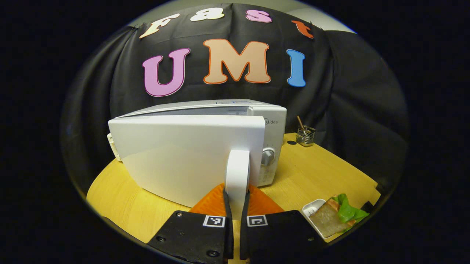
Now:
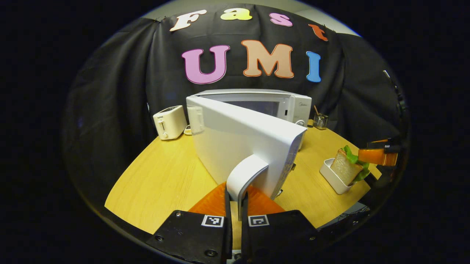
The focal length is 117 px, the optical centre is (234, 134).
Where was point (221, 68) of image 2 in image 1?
[180, 76]
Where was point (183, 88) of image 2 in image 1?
[142, 102]
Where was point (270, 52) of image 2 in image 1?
[239, 52]
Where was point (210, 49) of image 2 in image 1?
[170, 54]
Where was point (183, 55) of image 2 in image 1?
[144, 63]
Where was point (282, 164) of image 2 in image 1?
moved
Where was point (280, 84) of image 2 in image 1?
[252, 91]
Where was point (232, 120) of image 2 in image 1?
moved
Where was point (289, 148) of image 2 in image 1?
moved
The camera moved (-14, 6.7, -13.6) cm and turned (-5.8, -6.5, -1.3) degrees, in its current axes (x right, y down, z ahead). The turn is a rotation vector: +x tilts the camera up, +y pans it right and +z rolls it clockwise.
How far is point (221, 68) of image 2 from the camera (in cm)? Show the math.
Same point in image 1: (180, 76)
Lens distortion: too large to triangulate
Estimated depth ≈ 62.1 cm
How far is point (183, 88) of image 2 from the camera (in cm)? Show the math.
Same point in image 1: (142, 102)
Lens distortion: too large to triangulate
Estimated depth ≈ 68.3 cm
